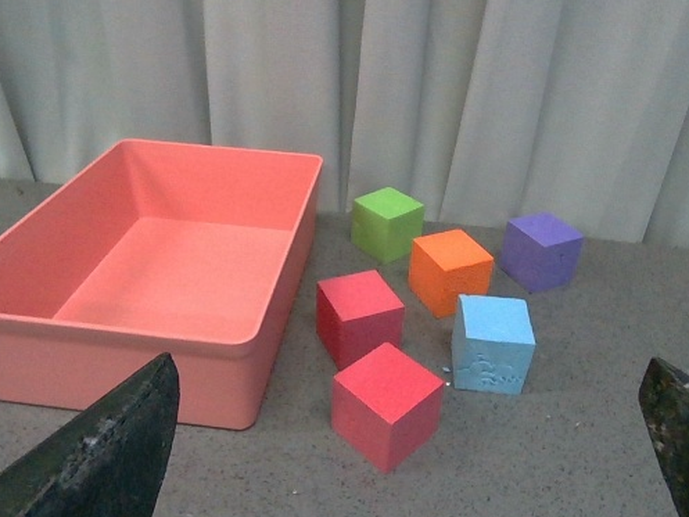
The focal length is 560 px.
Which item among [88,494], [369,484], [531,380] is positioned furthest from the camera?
[531,380]

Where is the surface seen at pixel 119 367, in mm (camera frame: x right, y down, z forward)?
(-160, 78, 393)

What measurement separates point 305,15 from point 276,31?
1.53 inches

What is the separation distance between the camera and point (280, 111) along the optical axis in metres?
0.682

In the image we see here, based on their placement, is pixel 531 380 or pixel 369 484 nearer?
pixel 369 484

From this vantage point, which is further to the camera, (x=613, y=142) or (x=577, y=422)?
(x=613, y=142)

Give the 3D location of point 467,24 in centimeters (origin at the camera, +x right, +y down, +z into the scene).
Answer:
(13.7, -25.9, 61.6)

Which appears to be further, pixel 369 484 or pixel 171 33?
pixel 171 33

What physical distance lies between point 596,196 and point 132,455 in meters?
0.688

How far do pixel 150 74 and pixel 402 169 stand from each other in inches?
12.86

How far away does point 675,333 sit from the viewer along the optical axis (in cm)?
55.3

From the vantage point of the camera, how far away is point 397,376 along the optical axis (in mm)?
406

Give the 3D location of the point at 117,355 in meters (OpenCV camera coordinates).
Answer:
(-0.158, 0.068, 0.385)

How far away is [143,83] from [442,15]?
14.26 inches

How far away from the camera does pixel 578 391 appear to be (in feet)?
1.571

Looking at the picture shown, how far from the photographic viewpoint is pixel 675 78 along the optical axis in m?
0.590

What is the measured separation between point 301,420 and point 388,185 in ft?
1.196

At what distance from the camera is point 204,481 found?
390 mm

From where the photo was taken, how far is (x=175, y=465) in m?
0.400

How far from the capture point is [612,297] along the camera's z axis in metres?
0.602

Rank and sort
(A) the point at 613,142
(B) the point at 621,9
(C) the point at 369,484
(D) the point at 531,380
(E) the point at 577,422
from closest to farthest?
(C) the point at 369,484 < (E) the point at 577,422 < (D) the point at 531,380 < (B) the point at 621,9 < (A) the point at 613,142

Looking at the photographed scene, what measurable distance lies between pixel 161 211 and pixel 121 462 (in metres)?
0.651

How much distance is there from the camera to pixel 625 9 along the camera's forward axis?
1.849 ft
